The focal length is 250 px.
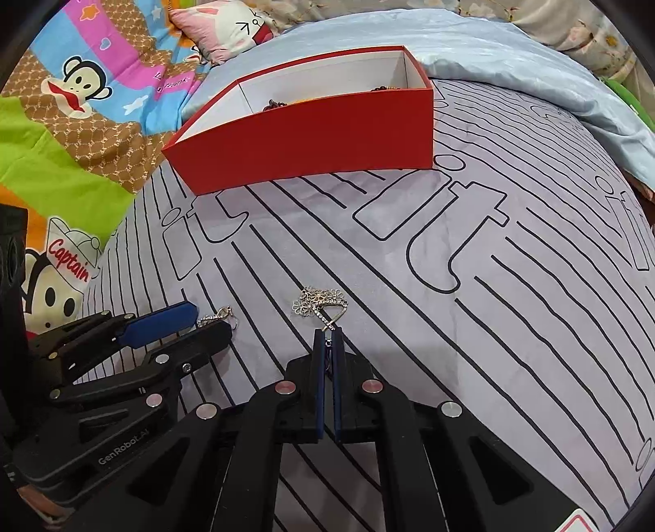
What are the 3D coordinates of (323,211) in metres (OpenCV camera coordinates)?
(-0.004, -0.044, 0.173)

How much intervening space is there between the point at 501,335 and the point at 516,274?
3.8 centimetres

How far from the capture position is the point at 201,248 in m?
0.189

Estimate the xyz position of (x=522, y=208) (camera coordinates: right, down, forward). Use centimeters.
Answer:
(13.6, -4.7, 13.4)

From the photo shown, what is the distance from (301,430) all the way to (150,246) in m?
0.243

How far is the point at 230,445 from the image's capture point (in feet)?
0.198

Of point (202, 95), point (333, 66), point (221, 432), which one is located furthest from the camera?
point (202, 95)

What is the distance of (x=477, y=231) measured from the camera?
5.37 inches

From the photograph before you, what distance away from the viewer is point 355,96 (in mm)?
127

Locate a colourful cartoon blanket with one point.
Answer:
(82, 102)

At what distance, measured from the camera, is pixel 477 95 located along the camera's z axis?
0.712 feet

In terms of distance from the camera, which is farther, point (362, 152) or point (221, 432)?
point (362, 152)

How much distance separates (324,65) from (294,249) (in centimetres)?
25.8

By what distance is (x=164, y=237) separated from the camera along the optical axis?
0.693ft

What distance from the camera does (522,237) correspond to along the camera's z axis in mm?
125

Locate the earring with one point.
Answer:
(218, 317)

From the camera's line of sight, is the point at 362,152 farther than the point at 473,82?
No

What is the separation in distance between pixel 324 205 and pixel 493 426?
0.564ft

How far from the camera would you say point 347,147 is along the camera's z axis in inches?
6.50

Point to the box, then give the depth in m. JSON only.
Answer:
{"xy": [310, 138], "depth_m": 0.162}
